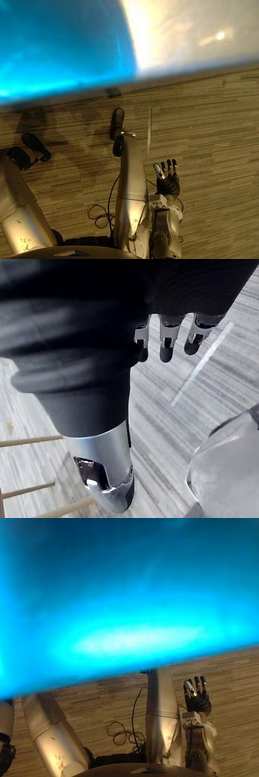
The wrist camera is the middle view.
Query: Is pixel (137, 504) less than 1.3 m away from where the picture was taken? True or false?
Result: true
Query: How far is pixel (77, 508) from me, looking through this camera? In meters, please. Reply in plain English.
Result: Pixel (77, 508) has a depth from the camera of 0.541 m.
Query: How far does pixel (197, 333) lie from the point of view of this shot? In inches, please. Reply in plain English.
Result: The camera sees pixel (197, 333) at a depth of 5.5 in.
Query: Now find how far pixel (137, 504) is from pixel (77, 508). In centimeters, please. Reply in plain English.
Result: In the real scene, pixel (77, 508) and pixel (137, 504) are separated by 21.9 cm, point to point.
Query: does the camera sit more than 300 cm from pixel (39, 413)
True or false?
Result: false
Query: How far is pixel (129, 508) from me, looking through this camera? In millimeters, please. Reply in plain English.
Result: In this image, the depth of pixel (129, 508) is roughly 626 mm.
